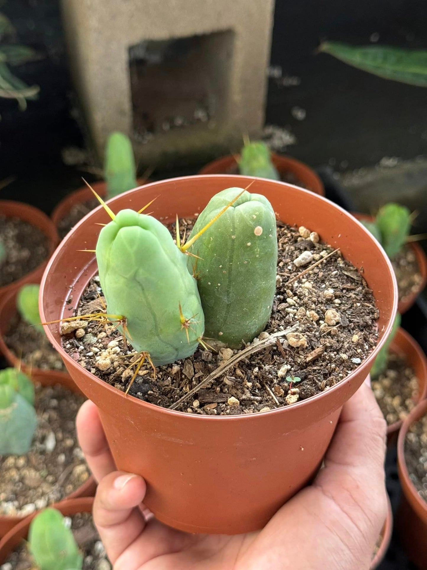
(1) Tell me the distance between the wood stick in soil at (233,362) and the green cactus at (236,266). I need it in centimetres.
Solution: 3.5 cm
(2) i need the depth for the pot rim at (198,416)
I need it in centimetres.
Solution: 24.4 cm
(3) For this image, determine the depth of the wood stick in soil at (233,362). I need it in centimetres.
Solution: 27.1 cm
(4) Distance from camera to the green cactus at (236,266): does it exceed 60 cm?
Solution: No
